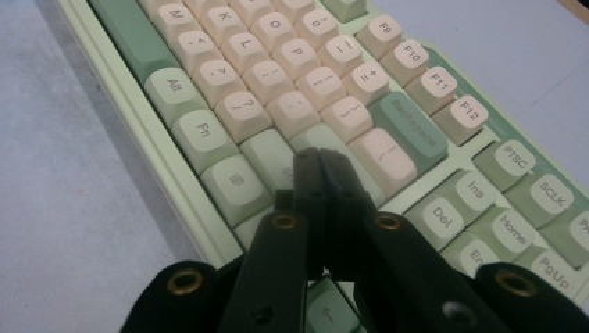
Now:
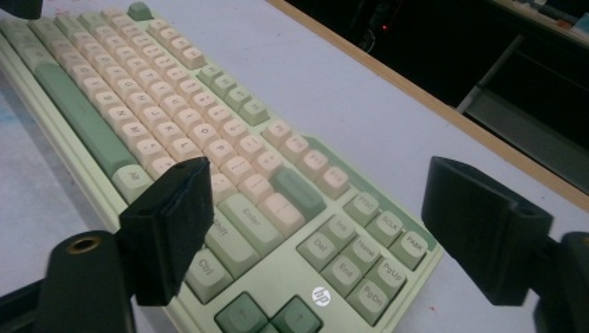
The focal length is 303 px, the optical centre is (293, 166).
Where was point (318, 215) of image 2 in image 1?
[436, 167]
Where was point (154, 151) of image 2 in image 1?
[203, 50]
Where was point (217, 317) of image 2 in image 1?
hidden
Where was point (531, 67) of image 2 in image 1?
out of view
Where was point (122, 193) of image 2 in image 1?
[157, 108]
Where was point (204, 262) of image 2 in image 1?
hidden
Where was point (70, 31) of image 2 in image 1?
out of view
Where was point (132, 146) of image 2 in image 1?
[172, 39]
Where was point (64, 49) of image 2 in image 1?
out of view
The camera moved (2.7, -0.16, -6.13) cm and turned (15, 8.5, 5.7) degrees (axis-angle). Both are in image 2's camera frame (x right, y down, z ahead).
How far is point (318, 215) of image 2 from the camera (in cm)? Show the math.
In image 1: (436, 167)
Lens distortion: small
With the camera's turn undone = (436, 167) rotated by (-15, -8.5, -5.7) degrees = (391, 234)
Shift in x = 391 - 318 = 73 px
Pixels from centre = 391 - 293 = 98 px
Depth = (focal length × move right - pixels from centre × move ahead) / shift = (303 × 2.7 - 98 × (-6.13)) / 73 = (818.1 - (-600.74)) / 73 = 1418.84 / 73 = 19.4 cm
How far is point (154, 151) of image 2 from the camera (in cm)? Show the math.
In image 1: (203, 50)
Lens distortion: small
With the camera's turn undone = (203, 50) rotated by (-15, -8.5, -5.7) degrees = (151, 142)
Shift in y = 142 - 151 = -9 px, too small to triangulate
Depth ≈ 18.9 cm
